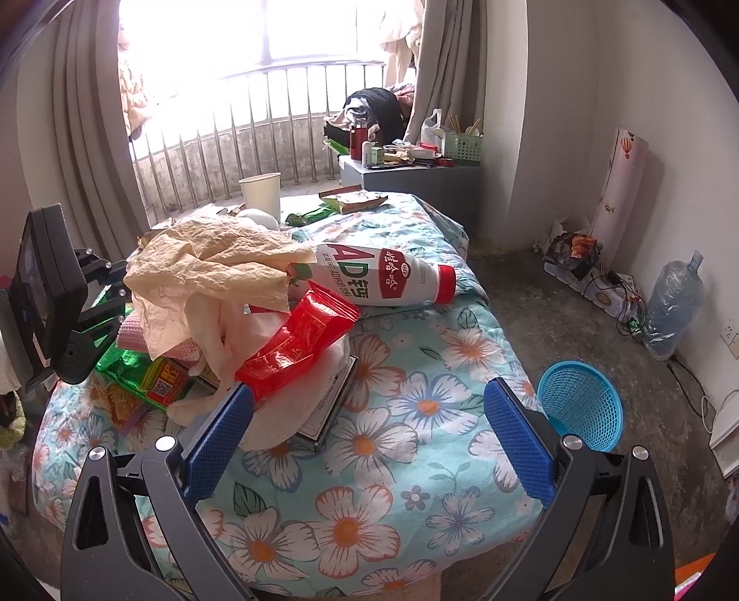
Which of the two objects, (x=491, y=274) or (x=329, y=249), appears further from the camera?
(x=491, y=274)

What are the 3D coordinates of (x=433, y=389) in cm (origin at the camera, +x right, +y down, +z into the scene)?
(5.7, 7.1, 22.8)

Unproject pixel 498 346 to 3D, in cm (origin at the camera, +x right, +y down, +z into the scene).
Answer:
(13.3, 4.1, 26.4)

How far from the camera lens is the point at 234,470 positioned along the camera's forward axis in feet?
0.568

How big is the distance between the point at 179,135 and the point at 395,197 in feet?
7.169

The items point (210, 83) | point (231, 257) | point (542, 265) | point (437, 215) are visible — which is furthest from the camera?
point (210, 83)

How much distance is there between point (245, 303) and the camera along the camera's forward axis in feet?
0.434

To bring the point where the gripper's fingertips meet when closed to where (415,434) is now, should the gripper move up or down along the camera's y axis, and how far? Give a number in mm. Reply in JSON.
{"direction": "down", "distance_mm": 61}

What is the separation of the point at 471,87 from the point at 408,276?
141.6 centimetres

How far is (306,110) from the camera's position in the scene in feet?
6.005

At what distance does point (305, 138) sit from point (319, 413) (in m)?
2.339

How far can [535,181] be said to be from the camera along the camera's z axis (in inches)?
43.30

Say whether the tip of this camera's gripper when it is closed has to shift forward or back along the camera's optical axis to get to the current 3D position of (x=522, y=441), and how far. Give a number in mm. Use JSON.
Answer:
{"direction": "back", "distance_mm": 55}

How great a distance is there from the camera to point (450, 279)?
0.272 metres

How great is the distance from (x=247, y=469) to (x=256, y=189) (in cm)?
38.6

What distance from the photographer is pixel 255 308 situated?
232 mm

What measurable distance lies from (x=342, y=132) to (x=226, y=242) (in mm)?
1678

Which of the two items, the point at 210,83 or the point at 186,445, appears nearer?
the point at 186,445

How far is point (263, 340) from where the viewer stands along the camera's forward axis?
0.709ft

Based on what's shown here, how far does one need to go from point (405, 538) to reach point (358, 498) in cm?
4.4

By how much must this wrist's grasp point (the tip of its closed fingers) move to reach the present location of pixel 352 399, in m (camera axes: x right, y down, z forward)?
(-0.013, 0.042, 0.098)

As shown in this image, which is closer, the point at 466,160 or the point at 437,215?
the point at 437,215

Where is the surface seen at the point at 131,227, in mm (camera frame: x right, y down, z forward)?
(-1114, -368, 971)

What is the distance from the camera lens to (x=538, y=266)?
1230mm

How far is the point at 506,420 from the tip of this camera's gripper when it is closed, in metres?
0.065

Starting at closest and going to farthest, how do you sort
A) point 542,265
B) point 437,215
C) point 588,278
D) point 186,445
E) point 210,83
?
point 186,445
point 437,215
point 588,278
point 542,265
point 210,83

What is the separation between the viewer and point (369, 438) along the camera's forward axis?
0.651ft
